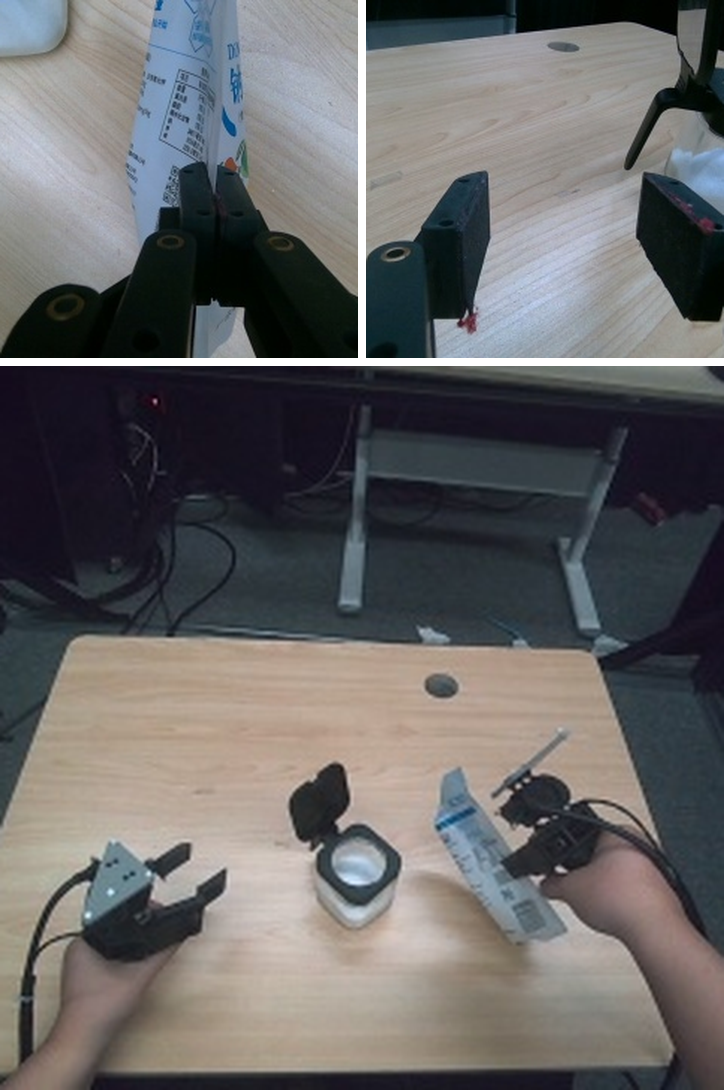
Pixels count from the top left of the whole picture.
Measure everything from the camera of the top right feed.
### I want to know how far the point at [483, 51] is from the camera. (in mm)
Around 445 millimeters

### Work out how far the point at [439, 129] is from the camera's viewpoint. (in mm)
Around 277 millimeters

### Which one is farther, camera-wise: the point at [620, 57] or the point at [687, 103]?
The point at [620, 57]

